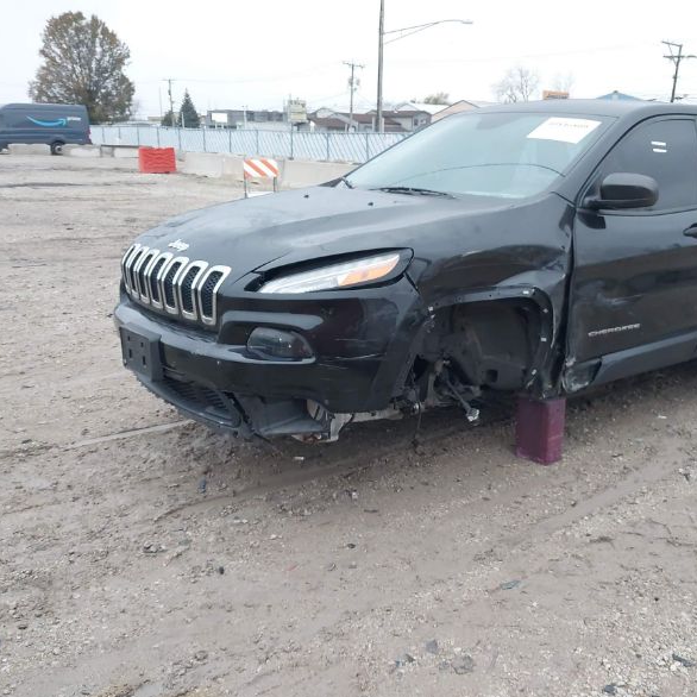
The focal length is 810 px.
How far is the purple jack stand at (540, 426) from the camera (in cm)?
438.7
